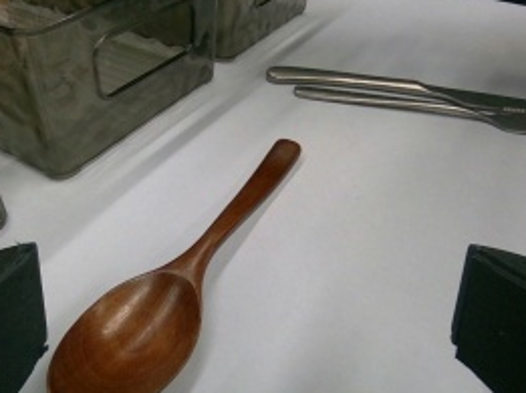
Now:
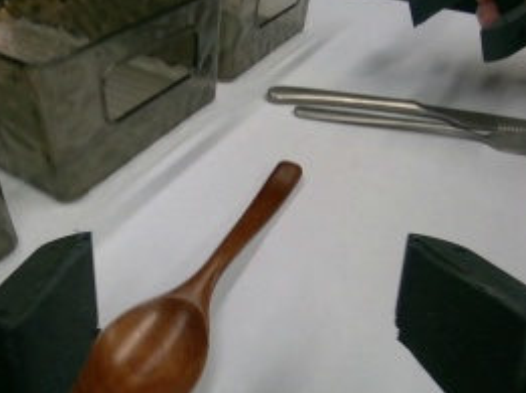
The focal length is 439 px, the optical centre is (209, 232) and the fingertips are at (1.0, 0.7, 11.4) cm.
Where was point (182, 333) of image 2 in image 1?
[174, 308]
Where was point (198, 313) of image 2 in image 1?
[191, 288]
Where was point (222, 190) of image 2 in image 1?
[219, 168]
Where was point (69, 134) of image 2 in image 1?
[60, 108]
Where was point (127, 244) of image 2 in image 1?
[120, 221]
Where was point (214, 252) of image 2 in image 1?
[209, 228]
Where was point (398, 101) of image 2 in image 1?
[400, 82]
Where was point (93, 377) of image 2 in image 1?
[80, 352]
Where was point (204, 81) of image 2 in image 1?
[201, 60]
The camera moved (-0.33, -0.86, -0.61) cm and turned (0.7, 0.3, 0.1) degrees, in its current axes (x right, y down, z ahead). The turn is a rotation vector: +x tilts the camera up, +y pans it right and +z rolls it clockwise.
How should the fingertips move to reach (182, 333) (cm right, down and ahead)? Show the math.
Match in image 1: (174, 308)
Lens distortion: small
With the camera's turn undone = (174, 308) rotated by (-0.7, -0.3, -0.1) degrees = (172, 314)
Disparity in y = 314 - 333 = -19 px
Pixels from centre = 314 - 232 = 82 px
Depth = (focal length * move down - pixels from centre * move ahead) / disparity = (439 * (-0.86) - 82 * (-0.61)) / (-19) = (-377.54 - (-50.02)) / (-19) = -327.52 / (-19) = 17.2 cm
Right of the camera = (x - centre x) * depth / focal length = (182 - 209) * 17.2 / 439 = -1.1 cm
Down from the camera = (y - centre y) * depth / focal length = (333 - 232) * 17.2 / 439 = 4.0 cm
Offset = (right, down, depth) - fingertips = (-1.1, 4.0, 17.2) - (1.0, 0.7, 11.4) = (-2.1, 3.3, 5.8) cm
Between the fingers? no
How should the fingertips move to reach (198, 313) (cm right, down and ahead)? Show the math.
Match in image 1: (191, 288)
Lens distortion: small
With the camera's turn undone = (191, 288) rotated by (-0.7, -0.3, -0.1) degrees = (189, 294)
Disparity in y = 294 - 313 = -19 px
Pixels from centre = 294 - 232 = 62 px
Depth = (focal length * move down - pixels from centre * move ahead) / disparity = (439 * (-0.86) - 62 * (-0.61)) / (-19) = (-377.54 - (-37.82)) / (-19) = -339.72 / (-19) = 17.9 cm
Right of the camera = (x - centre x) * depth / focal length = (198 - 209) * 17.9 / 439 = -0.4 cm
Down from the camera = (y - centre y) * depth / focal length = (313 - 232) * 17.9 / 439 = 3.3 cm
Offset = (right, down, depth) - fingertips = (-0.4, 3.3, 17.9) - (1.0, 0.7, 11.4) = (-1.4, 2.6, 6.5) cm
Between the fingers? no
